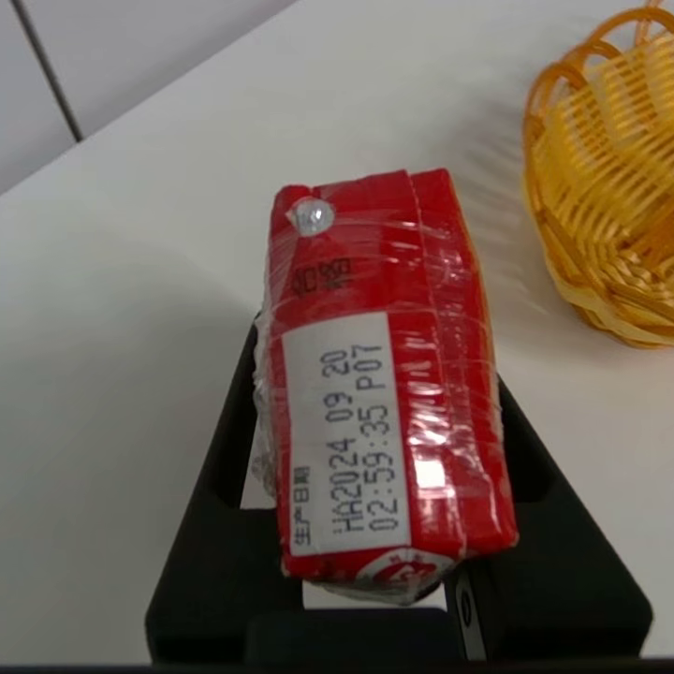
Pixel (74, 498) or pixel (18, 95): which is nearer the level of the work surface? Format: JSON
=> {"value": "pixel (74, 498)"}
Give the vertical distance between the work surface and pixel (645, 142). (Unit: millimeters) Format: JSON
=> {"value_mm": 24}
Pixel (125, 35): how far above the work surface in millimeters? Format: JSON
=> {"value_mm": 26}
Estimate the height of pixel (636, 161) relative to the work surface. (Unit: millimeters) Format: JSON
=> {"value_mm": 23}
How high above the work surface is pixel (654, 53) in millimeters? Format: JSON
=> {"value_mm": 45}
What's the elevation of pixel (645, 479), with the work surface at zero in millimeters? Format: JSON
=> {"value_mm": 0}
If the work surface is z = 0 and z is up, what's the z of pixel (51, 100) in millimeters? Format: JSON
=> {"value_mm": 18}
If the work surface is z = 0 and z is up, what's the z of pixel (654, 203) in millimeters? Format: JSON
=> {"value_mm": 19}
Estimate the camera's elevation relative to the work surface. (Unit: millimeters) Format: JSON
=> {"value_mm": 182}
